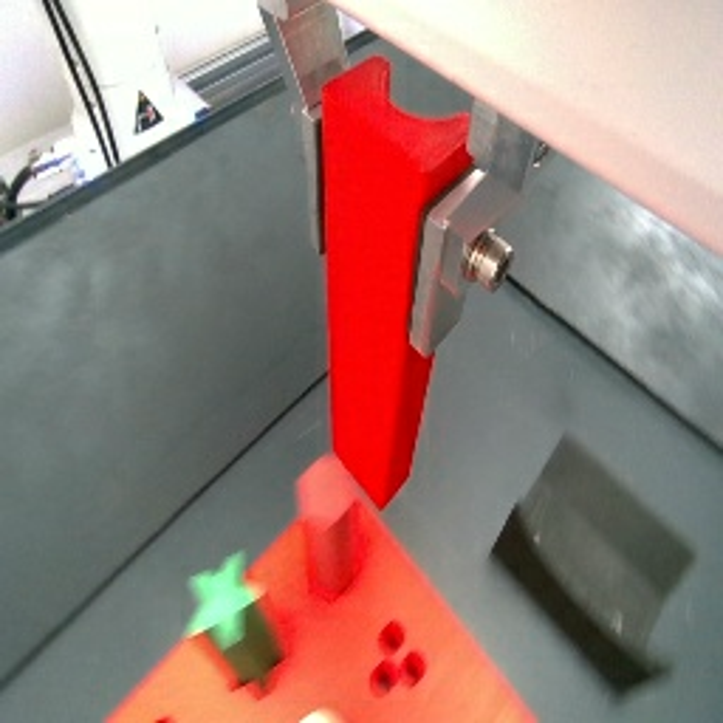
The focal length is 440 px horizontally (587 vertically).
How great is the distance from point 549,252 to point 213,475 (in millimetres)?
412

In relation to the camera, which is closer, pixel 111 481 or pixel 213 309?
pixel 111 481

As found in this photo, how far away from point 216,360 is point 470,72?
1.203 feet

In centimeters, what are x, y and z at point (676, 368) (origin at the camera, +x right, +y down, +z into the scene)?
(32.7, 0.3, 44.3)

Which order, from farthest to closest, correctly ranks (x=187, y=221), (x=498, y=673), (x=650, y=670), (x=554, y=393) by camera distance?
(x=554, y=393), (x=187, y=221), (x=498, y=673), (x=650, y=670)

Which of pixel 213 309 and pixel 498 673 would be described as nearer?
pixel 498 673

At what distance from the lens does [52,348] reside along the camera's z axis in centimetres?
34.6

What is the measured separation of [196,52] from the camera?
81.9 centimetres

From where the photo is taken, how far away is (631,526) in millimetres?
373

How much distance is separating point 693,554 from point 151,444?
455 millimetres

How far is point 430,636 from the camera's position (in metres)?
0.309

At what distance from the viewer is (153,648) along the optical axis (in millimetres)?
352

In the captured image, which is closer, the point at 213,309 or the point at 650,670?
the point at 650,670

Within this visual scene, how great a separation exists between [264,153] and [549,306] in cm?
34.0

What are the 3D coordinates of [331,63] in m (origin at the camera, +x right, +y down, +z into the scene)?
(-0.007, -0.073, 0.141)

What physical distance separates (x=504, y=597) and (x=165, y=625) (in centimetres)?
28.2

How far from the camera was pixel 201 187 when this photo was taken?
40.1 cm

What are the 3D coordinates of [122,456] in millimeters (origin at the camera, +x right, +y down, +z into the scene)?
(-196, 58, 374)

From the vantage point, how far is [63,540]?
0.354 meters

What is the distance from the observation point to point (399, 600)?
0.321 metres

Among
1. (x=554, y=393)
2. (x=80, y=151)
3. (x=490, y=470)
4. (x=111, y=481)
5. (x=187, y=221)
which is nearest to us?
(x=111, y=481)

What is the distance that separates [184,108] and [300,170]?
223 millimetres

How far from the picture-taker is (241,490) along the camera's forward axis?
1.364 feet
